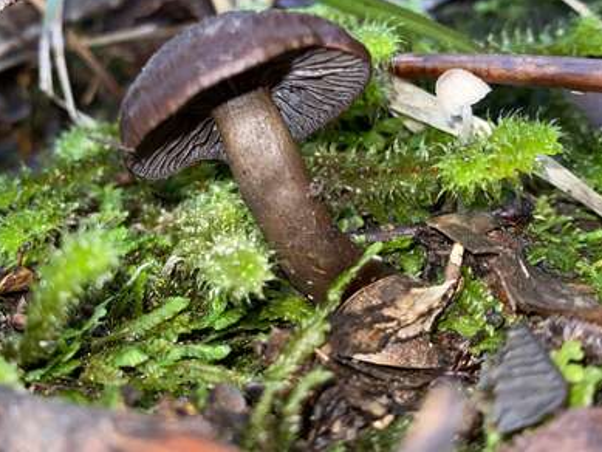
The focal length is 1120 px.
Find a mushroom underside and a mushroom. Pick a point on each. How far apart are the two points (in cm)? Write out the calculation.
Mushroom underside: at (290, 92), depth ≈ 19.1 cm
Mushroom: at (254, 123), depth ≈ 17.6 cm
Gap in the image plane ≈ 0.9 cm
Depth gap = 19.1 − 17.6 = 1.5 cm
Straight-line distance = √(gap in the image plane² + depth gap²) = √(0.9² + 1.5²) = 1.7 cm
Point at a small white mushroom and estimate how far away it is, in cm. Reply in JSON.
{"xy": [460, 96], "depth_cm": 17.9}
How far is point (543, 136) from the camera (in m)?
0.177
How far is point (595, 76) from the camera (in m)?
0.171
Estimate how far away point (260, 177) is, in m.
0.176
